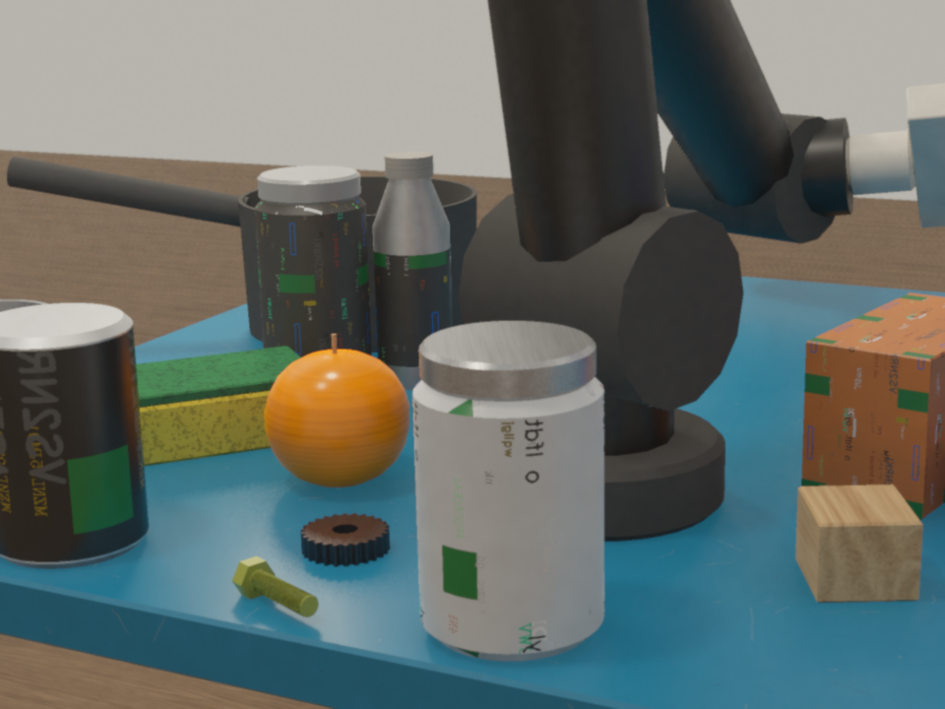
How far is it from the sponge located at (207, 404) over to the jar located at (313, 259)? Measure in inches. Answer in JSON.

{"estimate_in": 5.0}

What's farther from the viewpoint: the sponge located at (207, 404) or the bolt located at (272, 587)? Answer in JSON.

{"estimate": "sponge"}

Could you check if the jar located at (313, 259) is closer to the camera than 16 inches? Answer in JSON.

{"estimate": false}

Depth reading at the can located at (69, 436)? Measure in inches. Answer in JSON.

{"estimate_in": 28.7}

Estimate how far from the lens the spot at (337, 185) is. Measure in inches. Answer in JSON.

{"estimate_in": 38.1}

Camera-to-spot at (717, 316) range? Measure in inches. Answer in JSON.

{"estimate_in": 30.6}

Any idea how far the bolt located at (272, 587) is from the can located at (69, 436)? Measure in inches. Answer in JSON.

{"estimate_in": 4.7}

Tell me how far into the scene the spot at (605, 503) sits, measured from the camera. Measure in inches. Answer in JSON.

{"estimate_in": 29.7}

